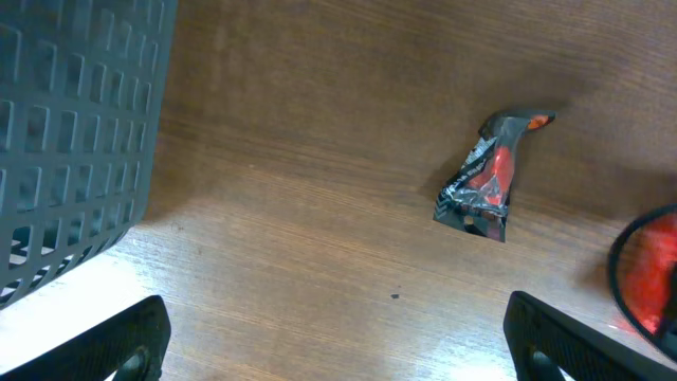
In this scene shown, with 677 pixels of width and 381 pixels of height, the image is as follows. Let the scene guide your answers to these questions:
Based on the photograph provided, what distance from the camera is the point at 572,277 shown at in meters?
0.359

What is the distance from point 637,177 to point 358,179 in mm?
286

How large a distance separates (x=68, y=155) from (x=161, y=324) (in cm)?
20.0

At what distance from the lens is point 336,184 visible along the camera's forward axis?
0.362 m

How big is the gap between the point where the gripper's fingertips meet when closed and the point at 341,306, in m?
0.292

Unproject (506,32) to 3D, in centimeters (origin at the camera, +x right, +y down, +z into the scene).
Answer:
(16.7, -16.0, 34.1)

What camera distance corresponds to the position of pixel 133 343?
7.9 centimetres

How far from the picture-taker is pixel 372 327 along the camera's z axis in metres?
0.374

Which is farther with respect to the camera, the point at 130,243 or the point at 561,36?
the point at 130,243

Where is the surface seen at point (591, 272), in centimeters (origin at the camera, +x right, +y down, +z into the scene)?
(26.5, 8.5, 35.7)

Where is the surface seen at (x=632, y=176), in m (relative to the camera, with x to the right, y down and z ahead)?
(0.299, -0.016, 0.348)

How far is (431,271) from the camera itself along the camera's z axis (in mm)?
365

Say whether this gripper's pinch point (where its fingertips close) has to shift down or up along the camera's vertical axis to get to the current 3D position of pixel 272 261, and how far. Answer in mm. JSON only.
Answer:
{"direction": "down", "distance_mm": 43}

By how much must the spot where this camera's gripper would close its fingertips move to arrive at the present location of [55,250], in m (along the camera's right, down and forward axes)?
(-0.194, 0.007, 0.138)

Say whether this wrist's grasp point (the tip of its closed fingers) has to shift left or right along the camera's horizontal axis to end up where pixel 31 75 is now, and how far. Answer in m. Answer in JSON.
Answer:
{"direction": "left", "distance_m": 0.169}

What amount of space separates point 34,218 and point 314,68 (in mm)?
260

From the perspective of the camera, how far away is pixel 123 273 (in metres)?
0.381

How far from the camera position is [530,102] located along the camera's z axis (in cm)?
34.6

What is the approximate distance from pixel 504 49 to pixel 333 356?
37.0cm

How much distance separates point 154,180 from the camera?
0.370 metres

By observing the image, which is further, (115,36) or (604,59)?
(604,59)

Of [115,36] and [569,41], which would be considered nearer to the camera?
[115,36]

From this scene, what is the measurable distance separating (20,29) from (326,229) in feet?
0.893

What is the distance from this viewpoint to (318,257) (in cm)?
36.9

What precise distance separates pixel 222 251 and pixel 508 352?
1.080ft
